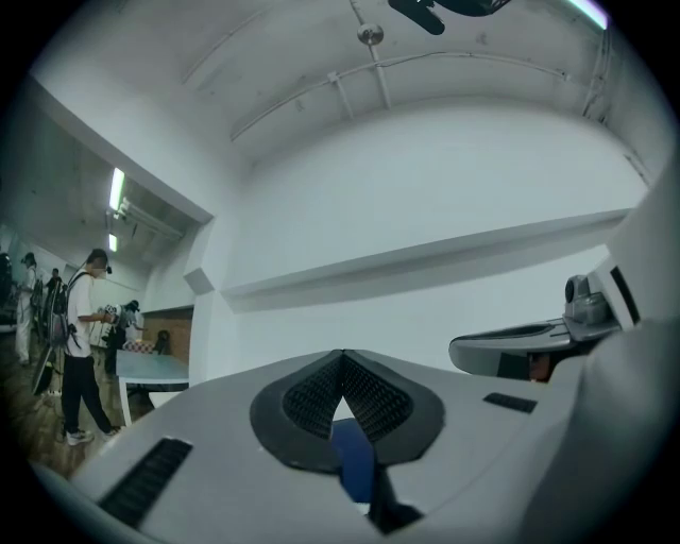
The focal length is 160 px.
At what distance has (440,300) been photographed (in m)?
0.679

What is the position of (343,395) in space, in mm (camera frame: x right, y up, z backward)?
(2, -89, -98)

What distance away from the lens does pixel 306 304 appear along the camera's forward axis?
3.044 feet

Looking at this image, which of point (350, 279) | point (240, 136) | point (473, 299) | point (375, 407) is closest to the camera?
point (375, 407)

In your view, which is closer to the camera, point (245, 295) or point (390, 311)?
point (390, 311)

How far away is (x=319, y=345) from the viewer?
0.809 metres

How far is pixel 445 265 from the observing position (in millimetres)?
723

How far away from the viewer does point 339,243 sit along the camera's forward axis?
80.4 cm

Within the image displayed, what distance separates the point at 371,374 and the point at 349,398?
0.132 feet

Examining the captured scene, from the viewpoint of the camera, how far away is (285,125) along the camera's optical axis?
52.45 inches

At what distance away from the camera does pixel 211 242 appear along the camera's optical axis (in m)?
1.080

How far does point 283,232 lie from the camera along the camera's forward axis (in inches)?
39.19

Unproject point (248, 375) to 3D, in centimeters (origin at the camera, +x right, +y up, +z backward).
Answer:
(-4.8, -5.4, -6.7)

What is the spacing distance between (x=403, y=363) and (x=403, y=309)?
71.0 cm

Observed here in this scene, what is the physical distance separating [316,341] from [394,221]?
0.744 m

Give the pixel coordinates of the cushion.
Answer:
(355, 458)

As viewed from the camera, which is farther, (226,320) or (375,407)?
(226,320)

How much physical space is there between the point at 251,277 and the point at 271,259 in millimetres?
193
